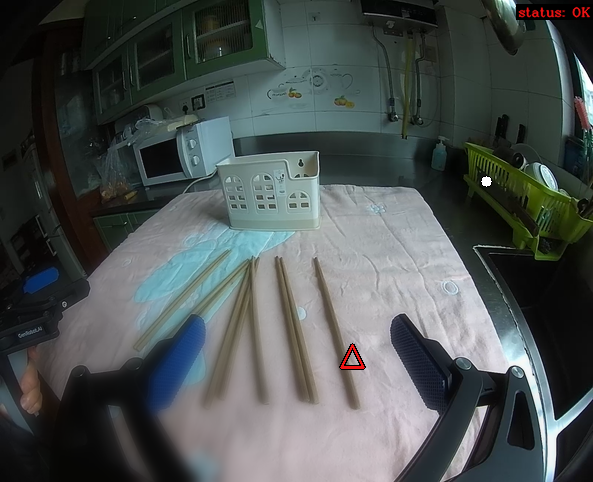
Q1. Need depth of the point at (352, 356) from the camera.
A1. 231 millimetres

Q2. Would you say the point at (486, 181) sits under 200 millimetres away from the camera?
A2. no

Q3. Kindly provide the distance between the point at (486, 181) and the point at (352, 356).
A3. 637 millimetres

